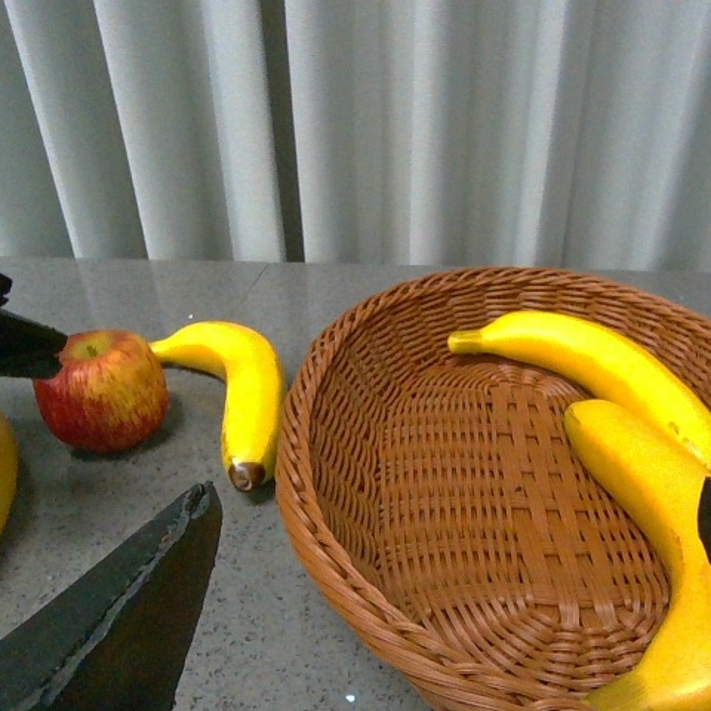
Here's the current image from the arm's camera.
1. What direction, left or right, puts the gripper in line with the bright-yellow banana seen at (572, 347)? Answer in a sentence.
With respect to the fingers, the bright-yellow banana seen at (572, 347) is located on the right.
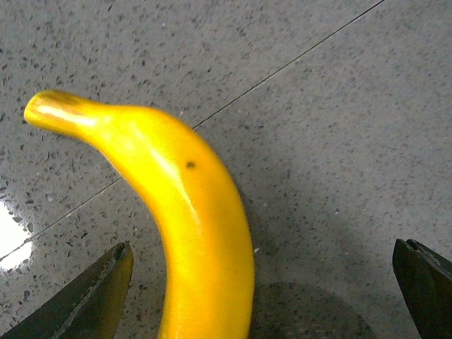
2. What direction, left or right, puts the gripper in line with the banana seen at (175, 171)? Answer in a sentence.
With respect to the fingers, the banana seen at (175, 171) is located on the left.
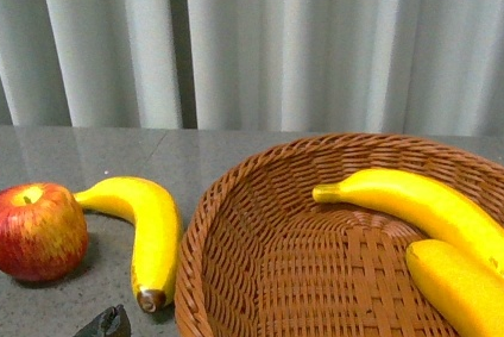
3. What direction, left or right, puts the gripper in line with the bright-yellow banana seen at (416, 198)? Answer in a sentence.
With respect to the fingers, the bright-yellow banana seen at (416, 198) is located on the right.
